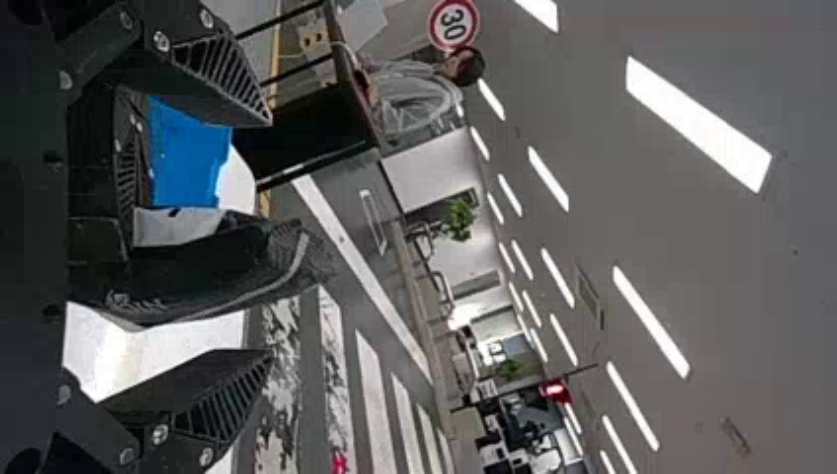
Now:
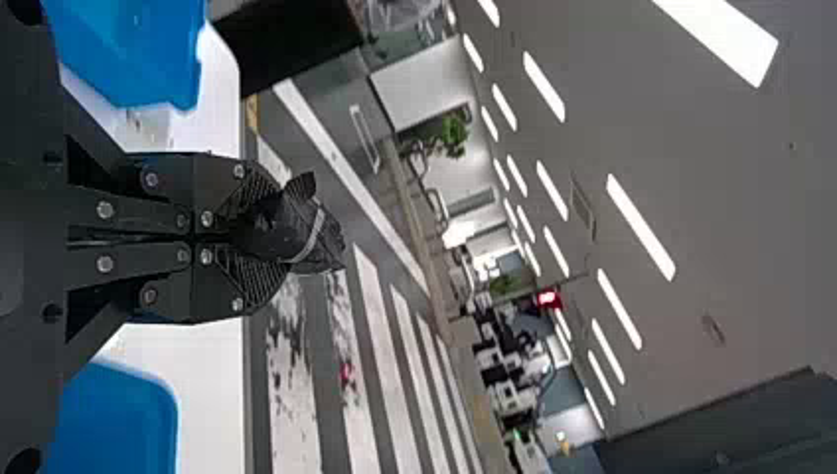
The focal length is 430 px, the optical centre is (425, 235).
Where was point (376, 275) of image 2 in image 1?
[377, 363]
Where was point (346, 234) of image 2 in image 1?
[348, 317]
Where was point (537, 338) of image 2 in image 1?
[545, 431]
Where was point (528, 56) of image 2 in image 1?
[531, 149]
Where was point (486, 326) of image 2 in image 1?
[491, 418]
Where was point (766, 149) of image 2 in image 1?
[772, 252]
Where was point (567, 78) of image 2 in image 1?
[570, 171]
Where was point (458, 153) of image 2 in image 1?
[464, 236]
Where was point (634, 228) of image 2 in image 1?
[643, 321]
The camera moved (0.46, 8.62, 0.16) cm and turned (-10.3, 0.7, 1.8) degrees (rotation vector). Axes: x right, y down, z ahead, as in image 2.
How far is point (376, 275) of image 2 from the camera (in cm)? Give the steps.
In image 1: (377, 363)
Lens distortion: small
Without the rotation = (377, 363) rotated by (10.3, -0.7, -1.8) degrees = (376, 284)
Disparity in y = 284 - 275 = 9 px, too small to triangulate
Depth by eye ≈ 432.1 cm
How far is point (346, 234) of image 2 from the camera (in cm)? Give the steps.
In image 1: (348, 317)
Lens distortion: small
Without the rotation = (348, 317) rotated by (10.3, -0.7, -1.8) degrees = (345, 241)
Disparity in y = 241 - 234 = 7 px, too small to triangulate
Depth by eye ≈ 390.6 cm
